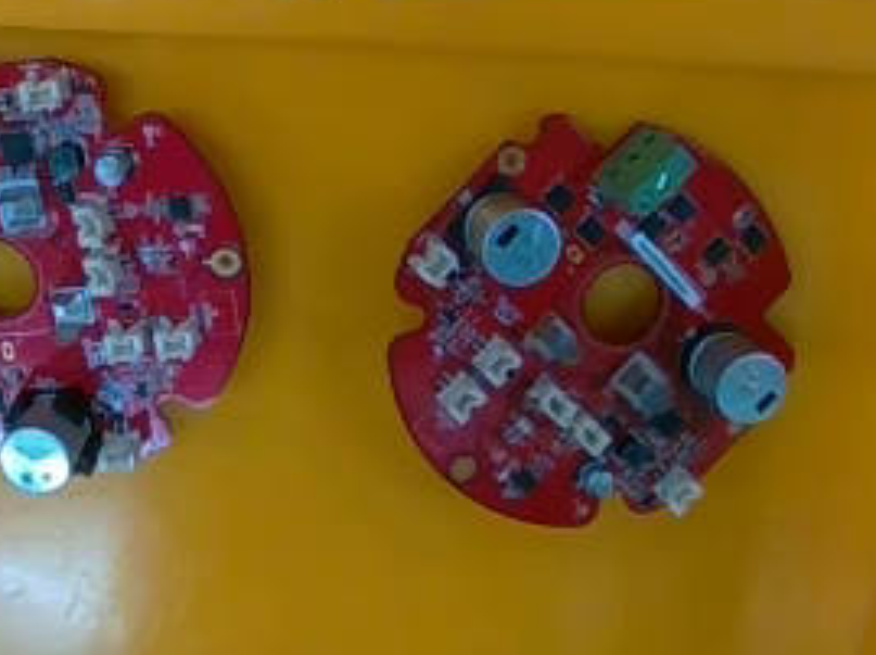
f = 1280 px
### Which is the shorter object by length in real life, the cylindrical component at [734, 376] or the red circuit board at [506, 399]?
the cylindrical component

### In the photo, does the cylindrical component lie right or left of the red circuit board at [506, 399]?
right

